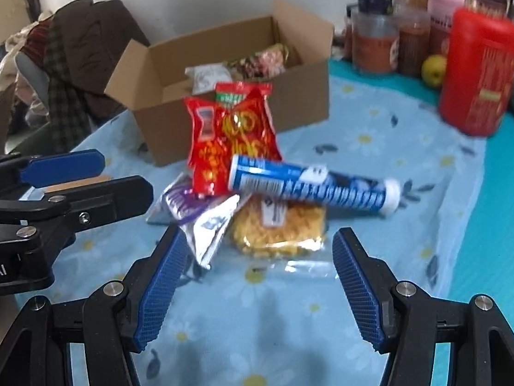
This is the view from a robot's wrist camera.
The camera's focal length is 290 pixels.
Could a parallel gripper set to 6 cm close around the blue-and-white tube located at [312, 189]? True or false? true
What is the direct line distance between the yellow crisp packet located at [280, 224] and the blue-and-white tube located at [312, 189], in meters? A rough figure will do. 0.04 m
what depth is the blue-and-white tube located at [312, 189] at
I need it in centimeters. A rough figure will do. 21 cm
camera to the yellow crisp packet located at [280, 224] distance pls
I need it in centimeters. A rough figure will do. 22 cm
